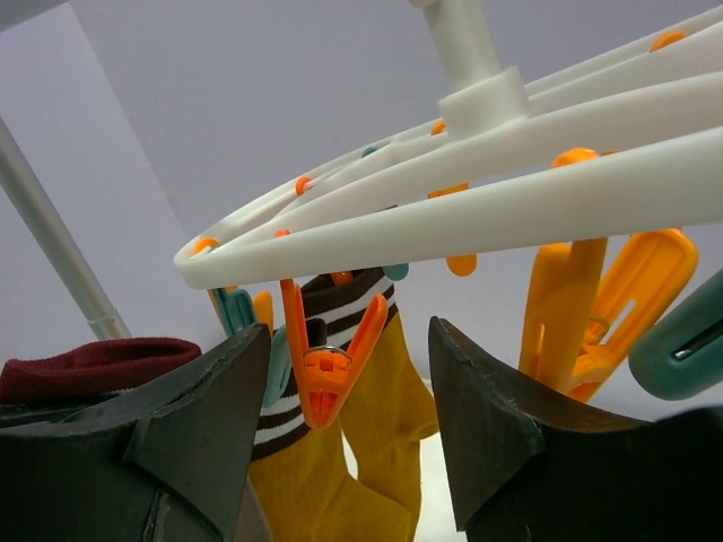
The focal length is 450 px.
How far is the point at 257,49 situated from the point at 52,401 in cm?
45.0

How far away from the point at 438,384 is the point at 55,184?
23.85 inches

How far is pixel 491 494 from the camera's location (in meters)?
0.078

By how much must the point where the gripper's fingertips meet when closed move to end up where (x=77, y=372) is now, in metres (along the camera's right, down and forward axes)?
(-0.095, 0.015, 0.006)

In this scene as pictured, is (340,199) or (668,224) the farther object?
(340,199)

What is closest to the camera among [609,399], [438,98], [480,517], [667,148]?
[667,148]

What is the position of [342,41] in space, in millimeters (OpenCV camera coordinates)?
(-21, -235, 447)

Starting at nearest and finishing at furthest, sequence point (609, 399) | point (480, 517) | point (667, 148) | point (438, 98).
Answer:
point (667, 148) < point (480, 517) < point (438, 98) < point (609, 399)

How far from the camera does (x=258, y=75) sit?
0.509 m

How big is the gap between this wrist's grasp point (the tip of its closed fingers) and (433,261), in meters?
0.413

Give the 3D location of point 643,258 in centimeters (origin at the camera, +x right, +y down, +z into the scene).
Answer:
(6.8, -0.4, 10.7)

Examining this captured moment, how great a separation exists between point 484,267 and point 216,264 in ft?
1.378

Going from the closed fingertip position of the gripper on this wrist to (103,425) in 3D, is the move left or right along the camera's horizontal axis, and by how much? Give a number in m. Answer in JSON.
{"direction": "left", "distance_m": 0.034}

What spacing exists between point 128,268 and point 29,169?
38.6 cm

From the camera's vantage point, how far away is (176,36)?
0.533m

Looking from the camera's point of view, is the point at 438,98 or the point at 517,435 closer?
the point at 517,435

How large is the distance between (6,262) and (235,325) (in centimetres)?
51.4

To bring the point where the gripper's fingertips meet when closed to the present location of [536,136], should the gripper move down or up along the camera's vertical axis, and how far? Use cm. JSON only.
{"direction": "up", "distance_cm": 5.3}

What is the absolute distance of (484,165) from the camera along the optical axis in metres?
0.119

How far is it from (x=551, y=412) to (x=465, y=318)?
0.509 meters

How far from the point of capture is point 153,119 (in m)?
0.621

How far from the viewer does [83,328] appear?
0.596 m

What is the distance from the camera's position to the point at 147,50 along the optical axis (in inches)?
22.19

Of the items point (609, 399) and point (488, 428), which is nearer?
point (488, 428)

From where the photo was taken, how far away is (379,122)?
474 millimetres

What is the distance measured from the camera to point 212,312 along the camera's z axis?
0.774 meters

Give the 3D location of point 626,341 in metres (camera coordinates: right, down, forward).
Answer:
(0.065, 0.017, 0.109)
